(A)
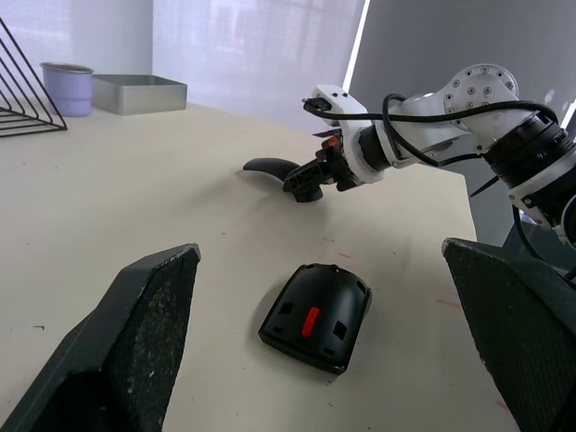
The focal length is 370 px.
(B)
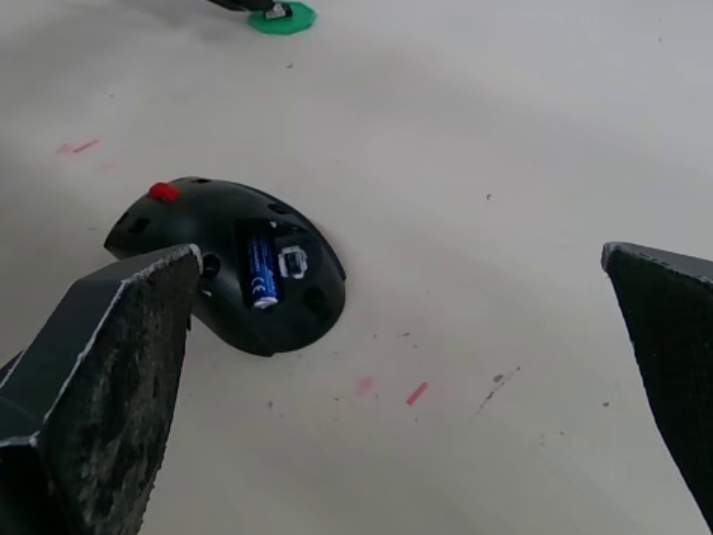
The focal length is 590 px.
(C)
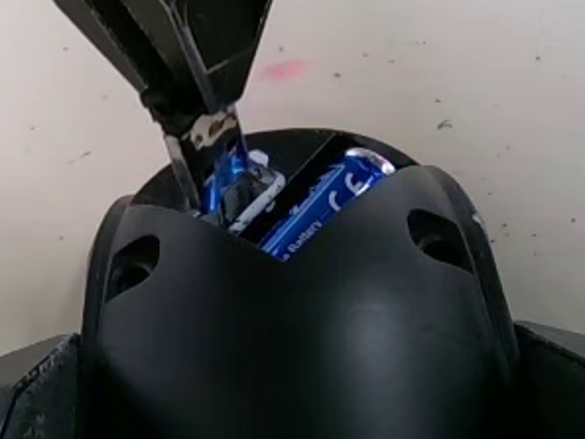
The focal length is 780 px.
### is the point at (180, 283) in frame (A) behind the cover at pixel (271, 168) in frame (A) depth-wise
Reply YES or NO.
NO

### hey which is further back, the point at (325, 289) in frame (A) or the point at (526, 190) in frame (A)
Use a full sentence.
Comparing how far the point at (325, 289) in frame (A) and the point at (526, 190) in frame (A) are from the camera, the farther is the point at (526, 190) in frame (A).

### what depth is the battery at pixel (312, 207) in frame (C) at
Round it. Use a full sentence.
Along the camera's viewing axis, the battery at pixel (312, 207) in frame (C) is 11 centimeters out.

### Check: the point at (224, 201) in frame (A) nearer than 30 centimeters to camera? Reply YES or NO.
NO

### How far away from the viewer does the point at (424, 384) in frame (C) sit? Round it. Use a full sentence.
The point at (424, 384) in frame (C) has a depth from the camera of 9 centimeters.

